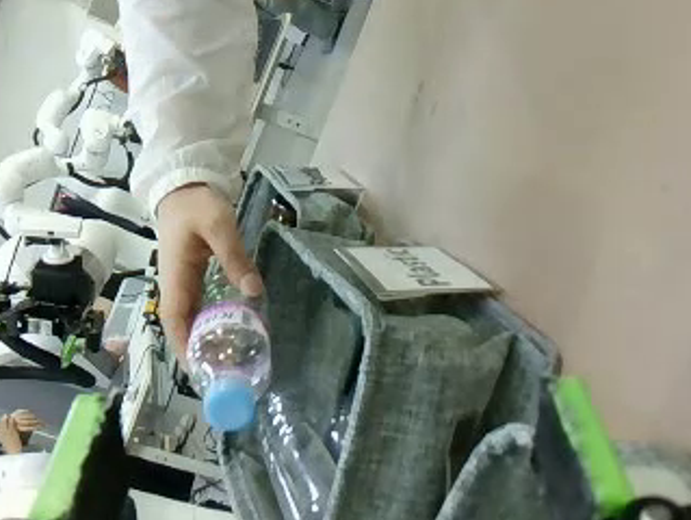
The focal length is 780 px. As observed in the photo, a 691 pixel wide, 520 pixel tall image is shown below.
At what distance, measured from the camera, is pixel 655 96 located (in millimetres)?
403

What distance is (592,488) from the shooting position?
0.11m

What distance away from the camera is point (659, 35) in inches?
16.15

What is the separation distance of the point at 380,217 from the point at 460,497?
469mm

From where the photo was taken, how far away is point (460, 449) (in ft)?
1.36

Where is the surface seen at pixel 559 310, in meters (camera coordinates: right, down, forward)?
(0.122, 0.030, 0.436)

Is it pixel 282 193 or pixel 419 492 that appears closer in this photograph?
pixel 419 492

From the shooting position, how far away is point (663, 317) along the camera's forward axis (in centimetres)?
35.2

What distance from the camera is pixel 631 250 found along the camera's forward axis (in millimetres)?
391

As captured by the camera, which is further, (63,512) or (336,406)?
(336,406)

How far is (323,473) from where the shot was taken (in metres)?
0.65

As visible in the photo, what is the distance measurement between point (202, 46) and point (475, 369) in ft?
1.22

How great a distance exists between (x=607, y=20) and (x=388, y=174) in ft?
1.09

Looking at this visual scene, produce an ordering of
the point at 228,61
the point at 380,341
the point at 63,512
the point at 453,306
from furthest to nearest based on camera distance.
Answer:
the point at 228,61 > the point at 453,306 > the point at 380,341 > the point at 63,512

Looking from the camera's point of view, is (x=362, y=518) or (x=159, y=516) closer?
(x=362, y=518)

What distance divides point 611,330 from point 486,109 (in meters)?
0.27

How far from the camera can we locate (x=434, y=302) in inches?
19.07

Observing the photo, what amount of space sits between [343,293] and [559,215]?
0.14 m

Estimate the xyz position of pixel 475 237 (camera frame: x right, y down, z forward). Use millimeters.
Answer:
(94, -16, 562)

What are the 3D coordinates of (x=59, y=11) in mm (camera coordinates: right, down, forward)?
(-2078, -1773, 5203)

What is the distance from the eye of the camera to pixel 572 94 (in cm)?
48.7

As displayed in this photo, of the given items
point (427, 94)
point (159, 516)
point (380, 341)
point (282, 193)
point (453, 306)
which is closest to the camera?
point (380, 341)

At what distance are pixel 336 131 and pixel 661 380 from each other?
0.72 meters
